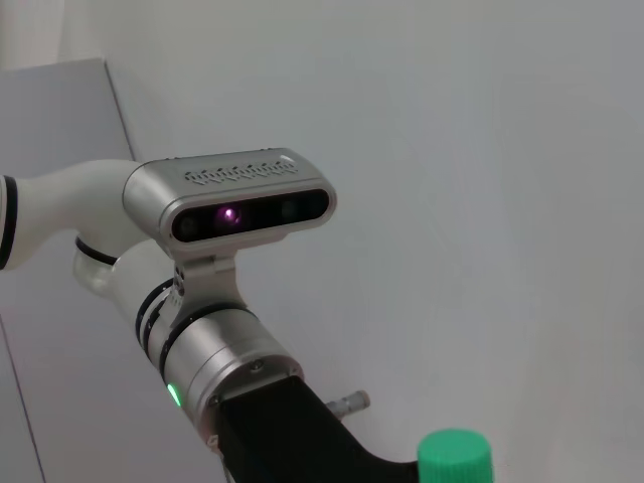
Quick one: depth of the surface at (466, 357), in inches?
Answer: 21.4 in
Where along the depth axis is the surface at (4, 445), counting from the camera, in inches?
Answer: 38.9 in
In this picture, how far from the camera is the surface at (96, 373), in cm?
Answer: 103.8 cm
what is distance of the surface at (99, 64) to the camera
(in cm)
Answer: 113.0 cm
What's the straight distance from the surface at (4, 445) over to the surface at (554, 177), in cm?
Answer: 95.5 cm
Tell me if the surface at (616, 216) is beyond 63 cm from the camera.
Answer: No
